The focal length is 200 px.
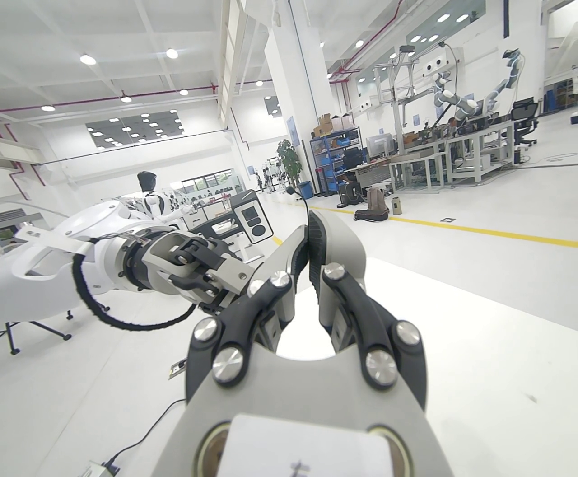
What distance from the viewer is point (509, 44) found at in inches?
172.10

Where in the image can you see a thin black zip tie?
[291,190]

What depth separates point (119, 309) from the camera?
250.8cm

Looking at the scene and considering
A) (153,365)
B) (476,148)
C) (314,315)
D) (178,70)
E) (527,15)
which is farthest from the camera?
(178,70)

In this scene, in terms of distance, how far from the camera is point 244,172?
280.79 inches

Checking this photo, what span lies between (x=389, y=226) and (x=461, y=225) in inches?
30.00

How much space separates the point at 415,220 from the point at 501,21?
220.40 inches

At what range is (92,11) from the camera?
3.598 meters

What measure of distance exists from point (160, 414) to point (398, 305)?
4.862 feet

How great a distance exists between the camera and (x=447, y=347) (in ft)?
1.302

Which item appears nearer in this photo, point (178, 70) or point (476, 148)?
point (476, 148)

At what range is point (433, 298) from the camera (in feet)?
1.682

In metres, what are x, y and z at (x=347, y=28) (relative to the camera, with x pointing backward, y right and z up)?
(-5.522, 1.113, 5.340)

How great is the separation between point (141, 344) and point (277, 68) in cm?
551.0

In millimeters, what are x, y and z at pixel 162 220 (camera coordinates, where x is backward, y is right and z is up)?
(-2497, -1795, 38)

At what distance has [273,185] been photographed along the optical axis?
674.4 centimetres

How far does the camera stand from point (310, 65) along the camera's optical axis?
4.564 metres

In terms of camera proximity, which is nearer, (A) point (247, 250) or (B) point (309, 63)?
(A) point (247, 250)
